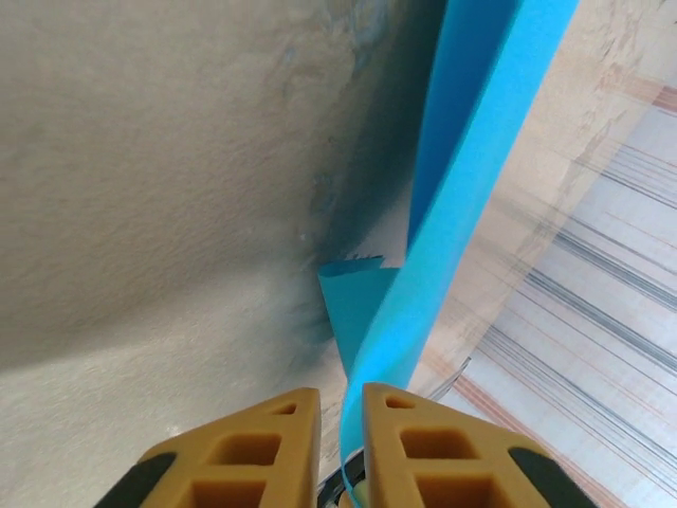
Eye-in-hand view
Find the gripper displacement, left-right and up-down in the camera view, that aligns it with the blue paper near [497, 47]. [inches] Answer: 1.2 in to the right, then 2.9 in up.
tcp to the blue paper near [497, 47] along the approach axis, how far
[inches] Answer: About 0.9 in.
